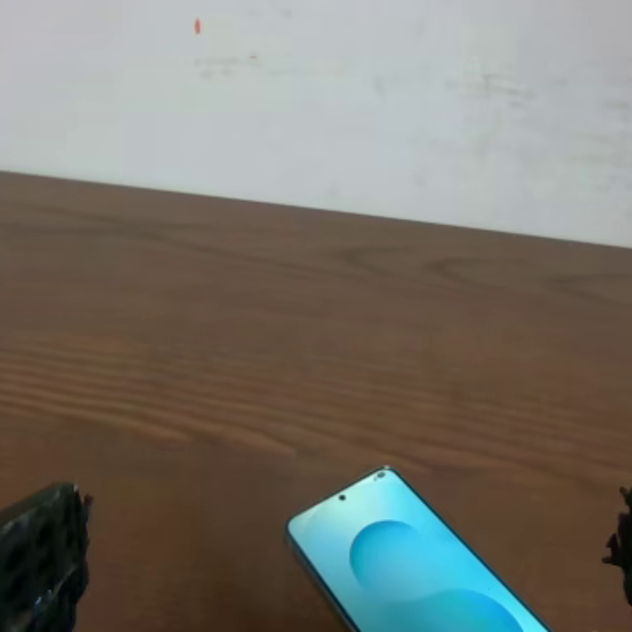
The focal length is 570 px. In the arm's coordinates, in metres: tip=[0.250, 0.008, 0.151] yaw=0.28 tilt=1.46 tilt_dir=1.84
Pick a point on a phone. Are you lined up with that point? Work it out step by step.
Phone: at (404, 578)
Where the gripper would land, going straight down: below the picture
Offset right in the picture ≈ 0.041 m
Offset up in the picture ≈ 0.090 m
Picture right, in the arm's axes = (cos(yaw), sin(yaw)) = (cos(0.28), sin(0.28)) = (0.961, 0.276)
Picture up, in the arm's axes = (-sin(yaw), cos(yaw)) = (-0.276, 0.961)
Move = offset right * picture right + offset up * picture up = 0.041 * (0.961, 0.276) + 0.090 * (-0.276, 0.961) = (0.015, 0.098) m
Goal = tip + move = (0.250, 0.008) + (0.015, 0.098) = (0.265, 0.106) m
Length of the move = sqrt(0.015^2 + 0.098^2) = 0.099 m
Lined up (within 0.02 m)? 0.099 >= 0.02, so no
